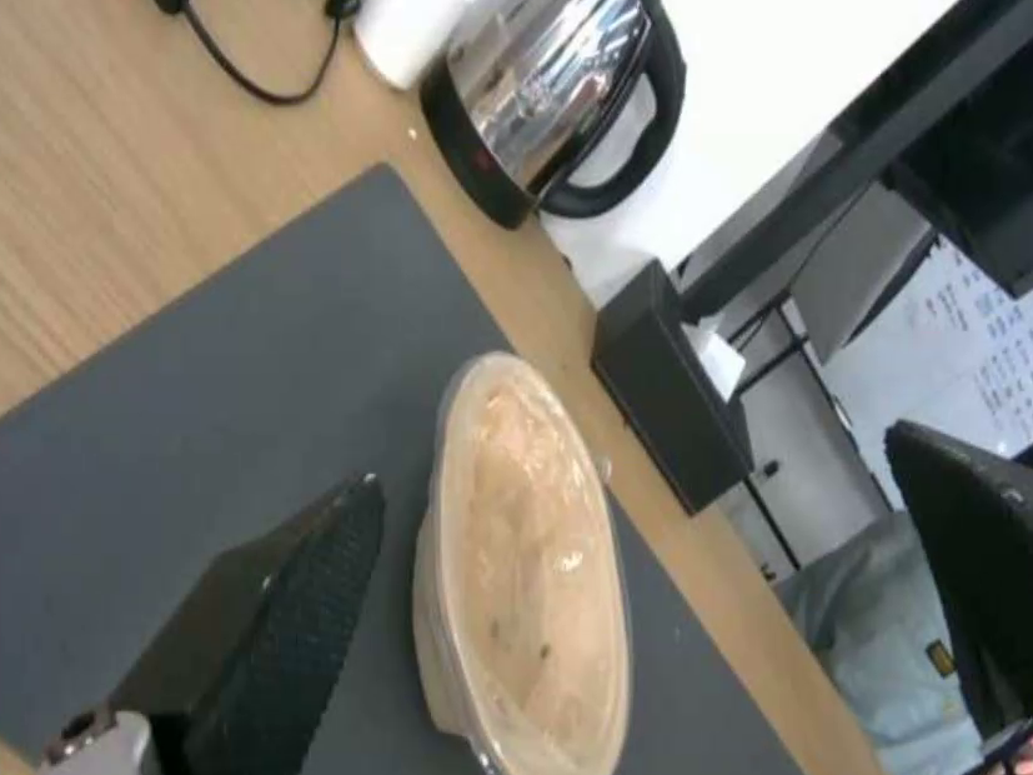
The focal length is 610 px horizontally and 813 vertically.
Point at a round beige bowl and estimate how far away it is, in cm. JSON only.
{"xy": [520, 608], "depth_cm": 35.9}
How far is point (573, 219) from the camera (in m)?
0.685
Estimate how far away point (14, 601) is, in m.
0.193
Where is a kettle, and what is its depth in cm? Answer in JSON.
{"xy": [532, 80], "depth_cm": 55.8}
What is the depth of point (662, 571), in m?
0.607
